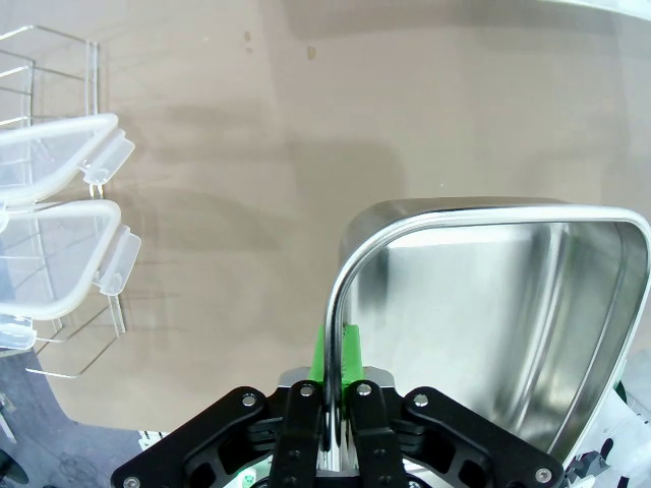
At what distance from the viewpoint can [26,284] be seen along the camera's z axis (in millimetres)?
323

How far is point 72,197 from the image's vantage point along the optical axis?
0.31 m

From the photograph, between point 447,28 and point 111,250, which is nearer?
point 111,250

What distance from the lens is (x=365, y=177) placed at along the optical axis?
0.33 metres

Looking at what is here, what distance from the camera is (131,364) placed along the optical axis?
0.36m

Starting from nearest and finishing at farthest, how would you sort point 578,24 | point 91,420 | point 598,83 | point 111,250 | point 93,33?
point 111,250, point 93,33, point 578,24, point 598,83, point 91,420

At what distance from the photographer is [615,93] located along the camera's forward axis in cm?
32.2

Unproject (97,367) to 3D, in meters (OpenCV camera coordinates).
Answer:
(-0.269, 0.145, 0.361)

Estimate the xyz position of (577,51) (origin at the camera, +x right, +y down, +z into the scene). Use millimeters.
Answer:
(285, -219, 306)

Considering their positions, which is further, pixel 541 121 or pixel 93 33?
pixel 541 121

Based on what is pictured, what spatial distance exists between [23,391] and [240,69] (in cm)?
193.6

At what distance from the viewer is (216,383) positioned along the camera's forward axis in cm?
37.6

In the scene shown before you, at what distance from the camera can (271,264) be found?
1.130ft

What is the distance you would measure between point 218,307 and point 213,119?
18.0 cm

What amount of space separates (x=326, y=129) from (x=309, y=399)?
25.9cm

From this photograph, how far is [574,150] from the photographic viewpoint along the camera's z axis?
33.8 centimetres

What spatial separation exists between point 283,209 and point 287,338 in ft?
0.43
